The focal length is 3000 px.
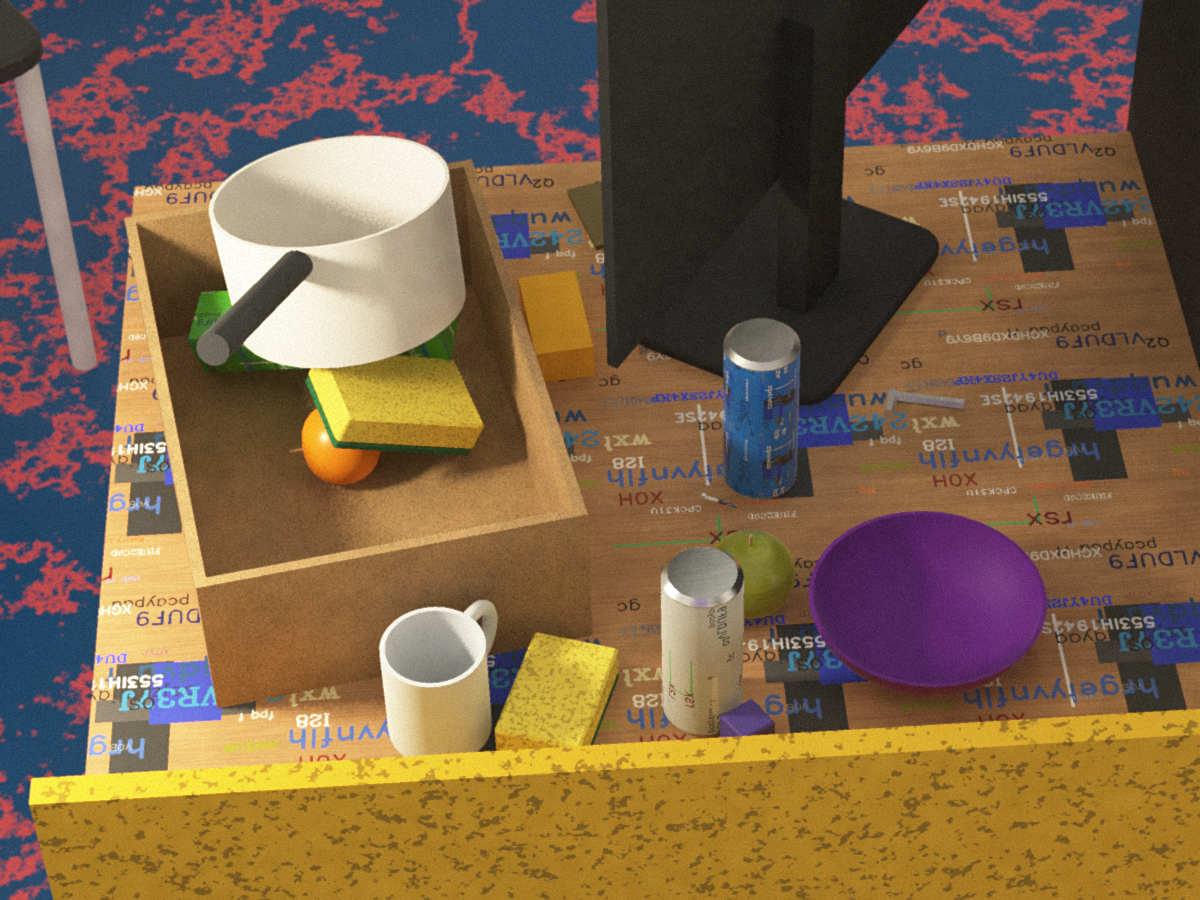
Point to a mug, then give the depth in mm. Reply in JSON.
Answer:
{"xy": [438, 679], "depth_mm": 2021}

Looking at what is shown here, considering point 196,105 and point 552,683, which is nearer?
point 552,683

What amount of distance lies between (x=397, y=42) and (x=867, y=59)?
5.543 ft

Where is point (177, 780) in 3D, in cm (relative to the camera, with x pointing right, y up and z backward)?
(-25.8, -20.2, -183.5)

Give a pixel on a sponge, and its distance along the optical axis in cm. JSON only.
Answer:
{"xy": [397, 406], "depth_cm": 210.9}

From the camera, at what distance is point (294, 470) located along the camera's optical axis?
7.140ft

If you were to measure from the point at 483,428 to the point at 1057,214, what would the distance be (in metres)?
0.50

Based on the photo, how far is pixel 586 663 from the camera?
2.00m

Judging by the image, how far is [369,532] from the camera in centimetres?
213.0

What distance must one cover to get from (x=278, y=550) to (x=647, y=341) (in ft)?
1.09

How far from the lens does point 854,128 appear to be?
12.237 feet

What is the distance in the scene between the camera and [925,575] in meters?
2.08

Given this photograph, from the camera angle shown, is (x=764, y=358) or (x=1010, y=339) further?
(x=1010, y=339)

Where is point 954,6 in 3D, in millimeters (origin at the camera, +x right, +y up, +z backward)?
(461, 577, -3903)

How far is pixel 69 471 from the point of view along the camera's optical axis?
333.7cm

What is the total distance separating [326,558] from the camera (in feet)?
6.41

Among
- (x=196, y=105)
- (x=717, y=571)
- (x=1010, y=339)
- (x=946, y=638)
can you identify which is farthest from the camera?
(x=196, y=105)

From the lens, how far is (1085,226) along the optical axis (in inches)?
92.52

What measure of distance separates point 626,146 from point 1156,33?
569 millimetres
